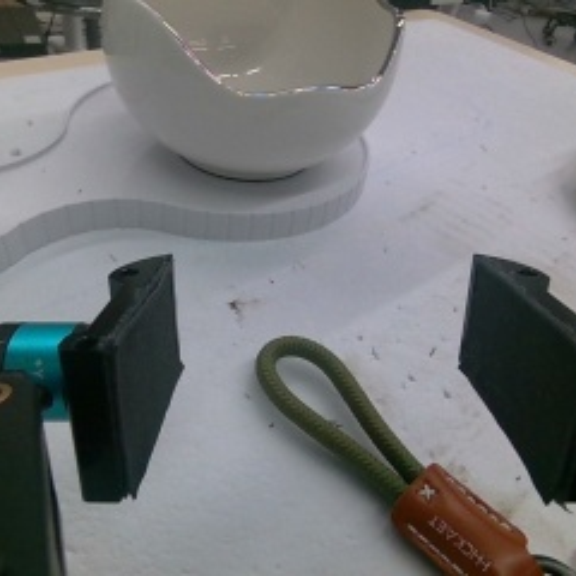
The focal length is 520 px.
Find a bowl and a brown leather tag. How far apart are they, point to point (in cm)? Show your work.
Bowl: at (253, 78), depth: about 29.2 cm
Brown leather tag: at (450, 524), depth: about 14.5 cm
Offset across the image: about 19.4 cm
Depth offset = 29.2 - 14.5 = 14.7 cm
Straight-line distance = sqrt(offset across the image^2 + depth offset^2) = sqrt(19.4^2 + 14.7^2) = 24.3 cm
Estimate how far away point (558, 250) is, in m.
0.278
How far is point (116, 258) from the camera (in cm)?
22.4
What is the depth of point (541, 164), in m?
0.355
